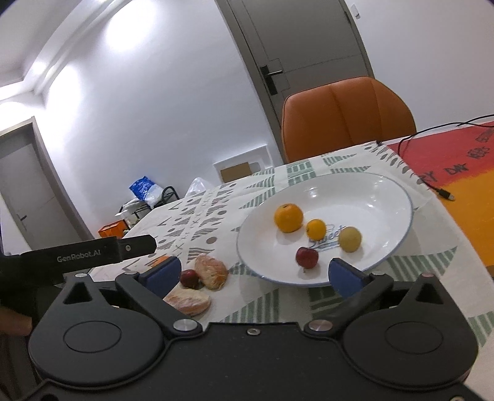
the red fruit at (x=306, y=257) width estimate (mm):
24
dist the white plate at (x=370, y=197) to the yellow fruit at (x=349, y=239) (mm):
85
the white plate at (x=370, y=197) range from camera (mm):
269
